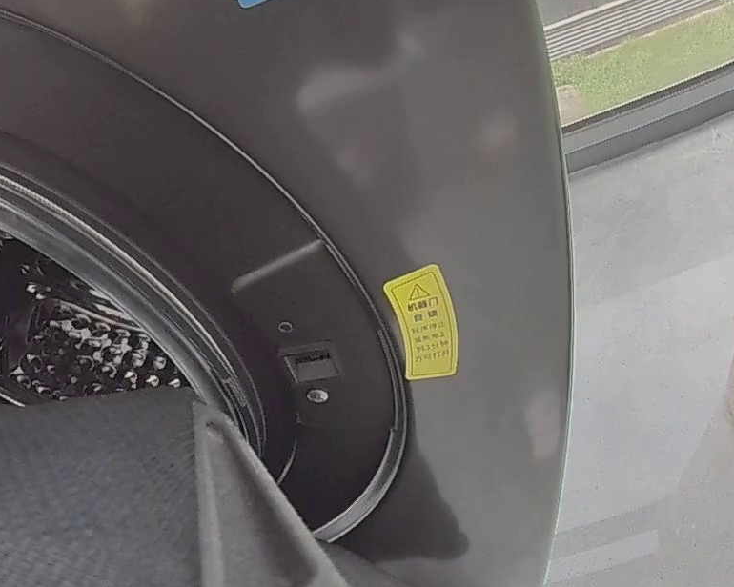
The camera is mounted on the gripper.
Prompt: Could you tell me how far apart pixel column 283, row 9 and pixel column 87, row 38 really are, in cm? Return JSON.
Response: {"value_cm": 5.4}

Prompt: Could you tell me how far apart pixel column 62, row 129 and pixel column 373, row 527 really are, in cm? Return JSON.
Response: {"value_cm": 26.2}

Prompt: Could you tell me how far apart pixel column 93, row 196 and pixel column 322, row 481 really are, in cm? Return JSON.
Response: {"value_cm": 19.7}

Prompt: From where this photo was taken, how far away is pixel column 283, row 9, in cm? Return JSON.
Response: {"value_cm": 10.4}

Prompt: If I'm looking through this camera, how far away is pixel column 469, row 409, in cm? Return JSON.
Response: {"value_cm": 21.6}

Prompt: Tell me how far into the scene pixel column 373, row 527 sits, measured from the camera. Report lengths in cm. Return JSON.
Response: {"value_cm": 28.8}

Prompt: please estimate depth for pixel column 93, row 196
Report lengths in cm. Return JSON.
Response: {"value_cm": 15.0}

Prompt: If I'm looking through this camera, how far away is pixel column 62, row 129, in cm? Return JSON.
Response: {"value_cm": 13.0}

